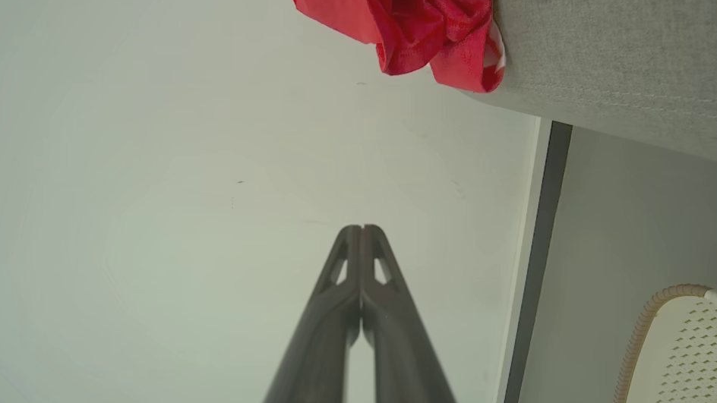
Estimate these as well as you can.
Input: Tell me which of the spot at pixel (143, 135) and the clothing at (405, 7) is more distant from the lens.
Output: The spot at pixel (143, 135) is further away.
Input: Would you say the spot at pixel (121, 106) sits under 140 centimeters away from the camera? Write 1 for yes and 0 for no.
Output: 1
Input: Which one is farther, camera-wise: the spot at pixel (35, 83) or the spot at pixel (506, 237)?
Output: Probably the spot at pixel (506, 237).
